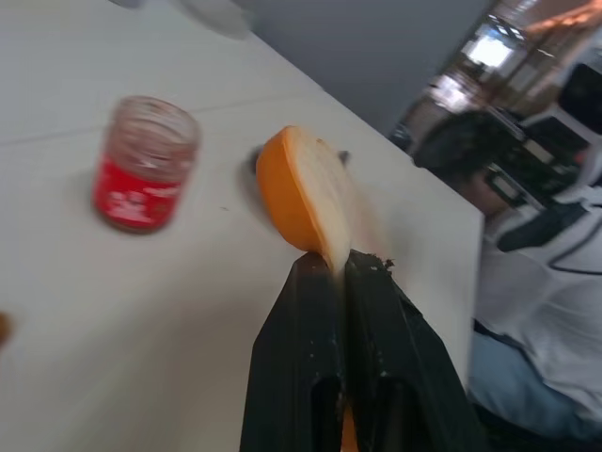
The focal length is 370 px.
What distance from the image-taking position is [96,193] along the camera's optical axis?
263 millimetres

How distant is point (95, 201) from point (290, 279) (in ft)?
0.790

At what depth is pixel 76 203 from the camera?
258 mm

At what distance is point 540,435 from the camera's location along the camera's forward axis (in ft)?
2.924

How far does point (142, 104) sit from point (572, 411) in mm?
1110

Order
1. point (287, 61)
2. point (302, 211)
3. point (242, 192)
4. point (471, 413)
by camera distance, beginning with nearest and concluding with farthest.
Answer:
1. point (471, 413)
2. point (302, 211)
3. point (242, 192)
4. point (287, 61)

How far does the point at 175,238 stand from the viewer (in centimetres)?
28.0

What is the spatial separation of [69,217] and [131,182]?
0.171 ft

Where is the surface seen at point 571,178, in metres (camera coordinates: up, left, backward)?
(0.033, -0.175, -0.237)

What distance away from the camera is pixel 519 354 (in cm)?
92.4

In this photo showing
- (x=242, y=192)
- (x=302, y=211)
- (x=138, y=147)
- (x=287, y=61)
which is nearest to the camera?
(x=302, y=211)

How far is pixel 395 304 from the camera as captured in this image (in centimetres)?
6.9

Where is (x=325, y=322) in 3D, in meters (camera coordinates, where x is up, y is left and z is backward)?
(-0.016, -0.005, -0.066)

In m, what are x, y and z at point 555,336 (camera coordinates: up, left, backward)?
(-0.262, -0.625, -0.898)

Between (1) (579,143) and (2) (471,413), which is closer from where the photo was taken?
(2) (471,413)

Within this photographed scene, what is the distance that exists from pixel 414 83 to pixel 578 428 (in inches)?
35.15

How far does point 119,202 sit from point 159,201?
0.026 m

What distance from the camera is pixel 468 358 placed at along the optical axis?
357 millimetres

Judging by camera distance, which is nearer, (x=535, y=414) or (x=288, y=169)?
(x=288, y=169)

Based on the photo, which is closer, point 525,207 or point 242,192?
point 525,207

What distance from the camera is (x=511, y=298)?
925mm

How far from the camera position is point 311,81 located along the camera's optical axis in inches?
30.91

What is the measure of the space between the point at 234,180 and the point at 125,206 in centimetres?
13.4
